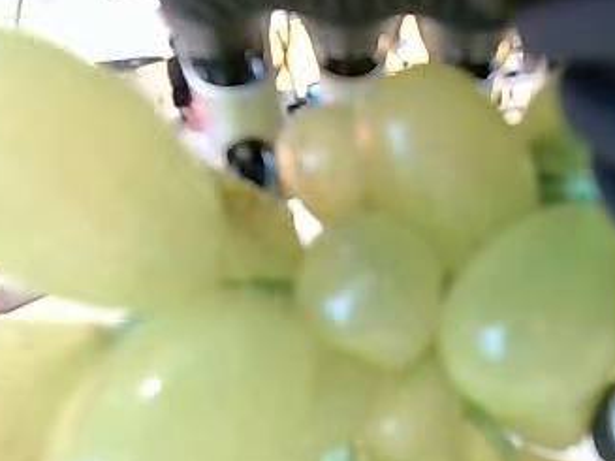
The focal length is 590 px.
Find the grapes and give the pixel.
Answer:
(356, 401)

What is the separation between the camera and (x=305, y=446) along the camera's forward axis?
87 millimetres

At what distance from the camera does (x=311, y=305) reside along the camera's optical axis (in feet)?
0.276

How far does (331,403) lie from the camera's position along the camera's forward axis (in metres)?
0.087

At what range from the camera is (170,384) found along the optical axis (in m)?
0.073

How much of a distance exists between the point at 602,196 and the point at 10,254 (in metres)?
0.069

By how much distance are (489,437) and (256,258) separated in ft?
0.152

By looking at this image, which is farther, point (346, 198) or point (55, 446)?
point (346, 198)

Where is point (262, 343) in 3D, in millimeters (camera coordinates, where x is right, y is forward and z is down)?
(-6, 78, 15)

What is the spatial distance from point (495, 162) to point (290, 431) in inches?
1.90

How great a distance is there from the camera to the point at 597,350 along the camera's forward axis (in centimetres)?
7.0

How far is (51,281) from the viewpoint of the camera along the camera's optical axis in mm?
78

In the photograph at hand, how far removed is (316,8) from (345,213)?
30 mm

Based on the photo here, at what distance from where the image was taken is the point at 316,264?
0.085m

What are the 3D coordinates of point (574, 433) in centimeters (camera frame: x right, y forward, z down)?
(4.0, 8.1, 3.1)

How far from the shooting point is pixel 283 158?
0.105 m

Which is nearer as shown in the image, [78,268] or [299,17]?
[78,268]
